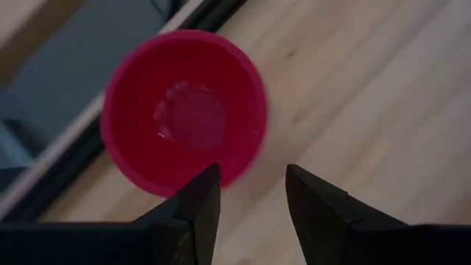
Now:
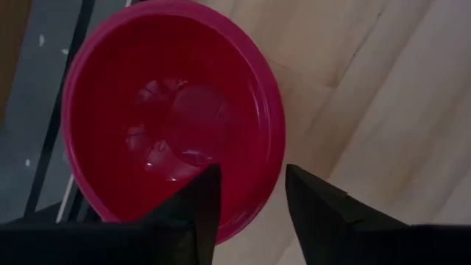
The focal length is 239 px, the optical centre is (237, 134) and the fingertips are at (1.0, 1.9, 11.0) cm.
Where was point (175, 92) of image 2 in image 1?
[191, 92]
